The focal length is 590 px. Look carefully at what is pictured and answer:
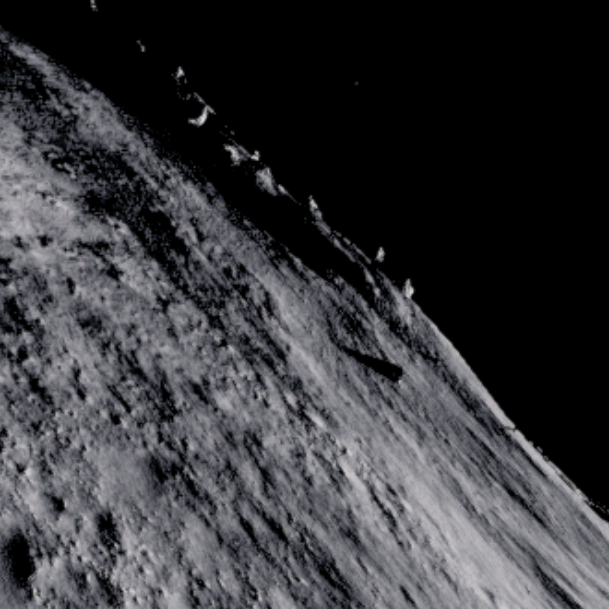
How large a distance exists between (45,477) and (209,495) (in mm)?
3608

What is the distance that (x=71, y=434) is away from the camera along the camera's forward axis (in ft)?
30.1

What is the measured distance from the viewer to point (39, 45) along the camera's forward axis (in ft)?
181

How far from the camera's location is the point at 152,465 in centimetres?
1010

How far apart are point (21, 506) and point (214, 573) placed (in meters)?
3.05

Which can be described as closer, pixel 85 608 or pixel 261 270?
pixel 85 608

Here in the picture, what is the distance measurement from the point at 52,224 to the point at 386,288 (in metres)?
54.8

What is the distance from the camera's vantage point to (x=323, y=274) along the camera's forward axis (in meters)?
58.8

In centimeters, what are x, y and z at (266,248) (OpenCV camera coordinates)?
(-317, -426, 4987)

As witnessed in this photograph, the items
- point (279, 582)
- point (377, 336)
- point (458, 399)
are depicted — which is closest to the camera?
point (279, 582)

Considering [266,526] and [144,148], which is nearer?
[266,526]

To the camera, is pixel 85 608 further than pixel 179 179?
No

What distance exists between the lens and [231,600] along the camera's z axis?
26.1 ft

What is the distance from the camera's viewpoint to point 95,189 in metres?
29.7

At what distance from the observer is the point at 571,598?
27056mm

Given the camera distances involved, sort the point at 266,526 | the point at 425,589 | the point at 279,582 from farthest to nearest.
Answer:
the point at 425,589
the point at 266,526
the point at 279,582

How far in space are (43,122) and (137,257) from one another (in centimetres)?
1339

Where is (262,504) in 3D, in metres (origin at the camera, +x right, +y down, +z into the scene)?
(-0.88, 4.25, 11.92)

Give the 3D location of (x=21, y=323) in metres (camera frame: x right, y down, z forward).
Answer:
(-5.73, 0.44, 11.86)

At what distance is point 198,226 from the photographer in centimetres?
3895

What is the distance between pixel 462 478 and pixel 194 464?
86.2 feet

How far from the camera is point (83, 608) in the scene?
233 inches

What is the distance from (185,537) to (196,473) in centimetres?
246
